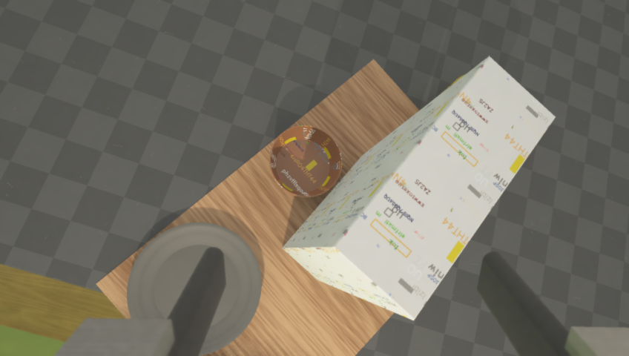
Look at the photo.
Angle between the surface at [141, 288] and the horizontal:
19 degrees
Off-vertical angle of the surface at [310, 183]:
90 degrees
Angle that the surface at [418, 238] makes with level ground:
0 degrees
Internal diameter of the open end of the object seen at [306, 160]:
84 mm
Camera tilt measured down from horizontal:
75 degrees
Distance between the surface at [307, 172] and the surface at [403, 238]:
264 mm
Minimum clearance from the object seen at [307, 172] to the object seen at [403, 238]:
5 mm
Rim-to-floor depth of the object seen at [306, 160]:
25 mm
